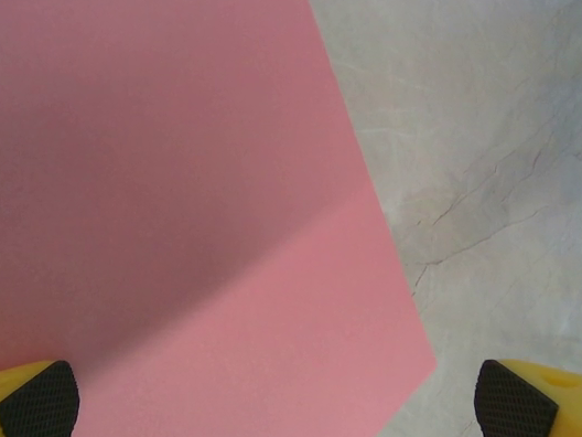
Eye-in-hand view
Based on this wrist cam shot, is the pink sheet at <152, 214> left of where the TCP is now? yep
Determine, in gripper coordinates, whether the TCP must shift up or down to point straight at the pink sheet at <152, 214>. up
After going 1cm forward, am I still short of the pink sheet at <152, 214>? yep
